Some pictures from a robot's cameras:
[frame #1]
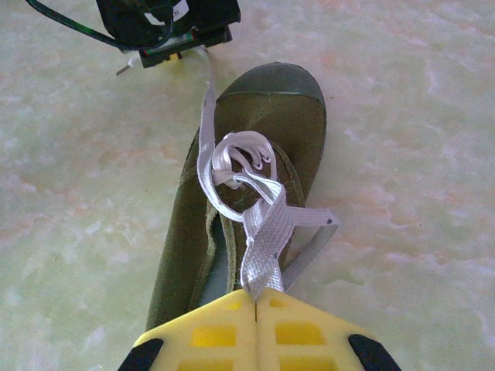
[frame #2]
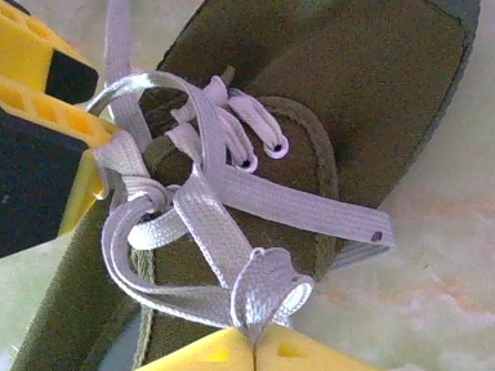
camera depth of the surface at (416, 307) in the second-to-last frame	203mm
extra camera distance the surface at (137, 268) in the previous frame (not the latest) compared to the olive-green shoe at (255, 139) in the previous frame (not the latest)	44mm
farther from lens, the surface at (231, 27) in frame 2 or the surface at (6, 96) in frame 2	The surface at (231, 27) in frame 2
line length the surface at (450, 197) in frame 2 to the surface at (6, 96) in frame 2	156mm
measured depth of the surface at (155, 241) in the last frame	140mm
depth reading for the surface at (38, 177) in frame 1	281mm
